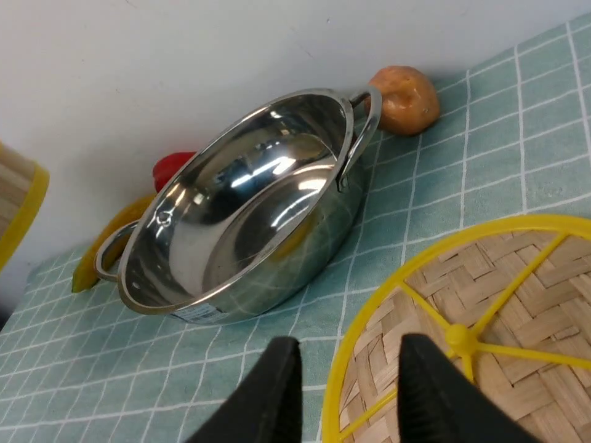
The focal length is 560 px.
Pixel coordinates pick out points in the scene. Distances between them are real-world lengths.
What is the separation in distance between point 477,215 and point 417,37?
0.219 metres

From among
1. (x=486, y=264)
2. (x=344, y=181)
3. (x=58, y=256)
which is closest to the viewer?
(x=486, y=264)

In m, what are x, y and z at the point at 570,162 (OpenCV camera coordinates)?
(0.198, -0.043, 0.393)

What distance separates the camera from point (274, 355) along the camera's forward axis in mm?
105

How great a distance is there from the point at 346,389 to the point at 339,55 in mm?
354

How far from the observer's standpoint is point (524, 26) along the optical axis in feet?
1.706

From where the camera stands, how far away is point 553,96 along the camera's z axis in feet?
1.488

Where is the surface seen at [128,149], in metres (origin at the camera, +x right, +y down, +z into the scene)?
(-0.210, -0.090, 0.723)

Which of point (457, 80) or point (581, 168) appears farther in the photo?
point (457, 80)

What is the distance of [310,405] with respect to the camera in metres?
0.400

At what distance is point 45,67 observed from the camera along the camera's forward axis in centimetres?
65.7

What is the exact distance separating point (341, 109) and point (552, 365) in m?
0.323

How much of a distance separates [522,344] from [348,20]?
1.234 ft

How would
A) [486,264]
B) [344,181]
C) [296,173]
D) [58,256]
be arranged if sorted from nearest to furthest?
1. [486,264]
2. [344,181]
3. [296,173]
4. [58,256]

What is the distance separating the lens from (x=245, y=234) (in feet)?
2.055

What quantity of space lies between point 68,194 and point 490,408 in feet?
2.644

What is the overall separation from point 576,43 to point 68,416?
61.2cm

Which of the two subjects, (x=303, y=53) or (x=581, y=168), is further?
(x=303, y=53)

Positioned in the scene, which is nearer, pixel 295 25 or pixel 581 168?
pixel 581 168

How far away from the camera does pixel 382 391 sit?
1.096ft

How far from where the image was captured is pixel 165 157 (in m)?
0.720

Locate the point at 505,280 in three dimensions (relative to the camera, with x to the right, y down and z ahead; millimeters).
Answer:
(125, 35, 326)

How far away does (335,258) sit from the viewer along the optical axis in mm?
494
